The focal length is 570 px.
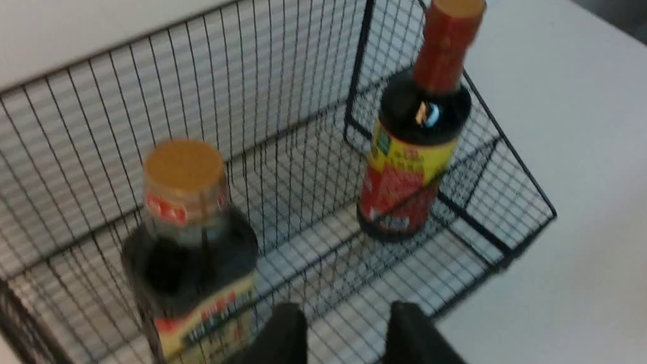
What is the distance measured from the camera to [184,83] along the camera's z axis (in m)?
0.480

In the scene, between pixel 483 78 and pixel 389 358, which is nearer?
pixel 389 358

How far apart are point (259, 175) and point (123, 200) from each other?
0.139 m

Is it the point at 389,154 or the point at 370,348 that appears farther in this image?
the point at 370,348

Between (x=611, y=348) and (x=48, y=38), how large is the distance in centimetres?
52.8

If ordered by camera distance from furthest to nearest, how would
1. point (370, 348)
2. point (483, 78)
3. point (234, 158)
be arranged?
point (483, 78) → point (234, 158) → point (370, 348)

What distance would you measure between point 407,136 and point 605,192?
0.373 meters

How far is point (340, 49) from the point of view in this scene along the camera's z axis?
0.617 metres

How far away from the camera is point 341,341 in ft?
1.619

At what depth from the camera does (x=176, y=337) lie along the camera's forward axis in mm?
347

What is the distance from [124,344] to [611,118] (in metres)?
0.630

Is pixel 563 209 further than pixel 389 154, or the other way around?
pixel 563 209

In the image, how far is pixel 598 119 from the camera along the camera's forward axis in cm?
72.2

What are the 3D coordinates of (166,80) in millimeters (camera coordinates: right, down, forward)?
(-127, -82, 464)

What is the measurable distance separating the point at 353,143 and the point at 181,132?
8.12 inches

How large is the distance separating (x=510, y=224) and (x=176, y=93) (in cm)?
36.0

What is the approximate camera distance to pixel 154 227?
11.95 inches

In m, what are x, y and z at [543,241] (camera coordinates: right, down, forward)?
(0.230, 0.062, 0.589)

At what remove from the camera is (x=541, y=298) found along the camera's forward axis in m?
0.544

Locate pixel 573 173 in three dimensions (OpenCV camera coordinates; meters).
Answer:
(0.291, -0.009, 0.657)

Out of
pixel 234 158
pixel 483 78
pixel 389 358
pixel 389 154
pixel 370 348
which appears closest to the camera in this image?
pixel 389 358

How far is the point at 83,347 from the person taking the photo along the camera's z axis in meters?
0.466

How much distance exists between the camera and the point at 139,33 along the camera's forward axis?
0.424 metres
